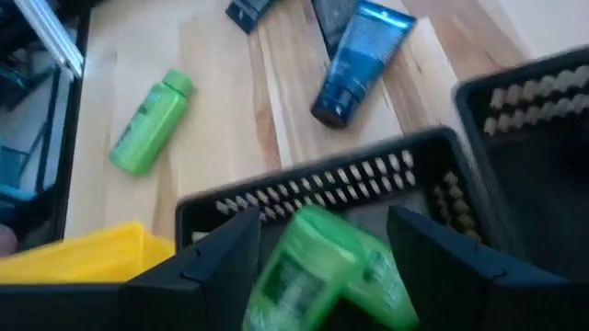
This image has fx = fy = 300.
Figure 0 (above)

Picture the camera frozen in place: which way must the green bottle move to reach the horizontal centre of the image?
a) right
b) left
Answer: a) right
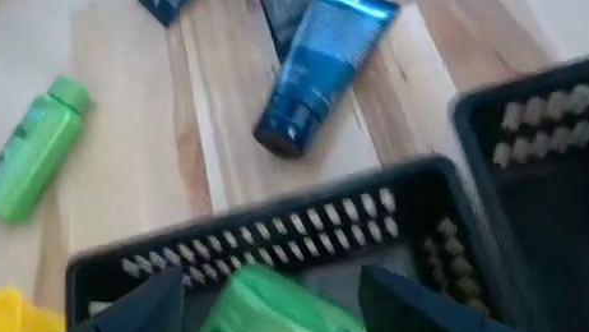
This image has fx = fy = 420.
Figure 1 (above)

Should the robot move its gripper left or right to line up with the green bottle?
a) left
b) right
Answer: a) left
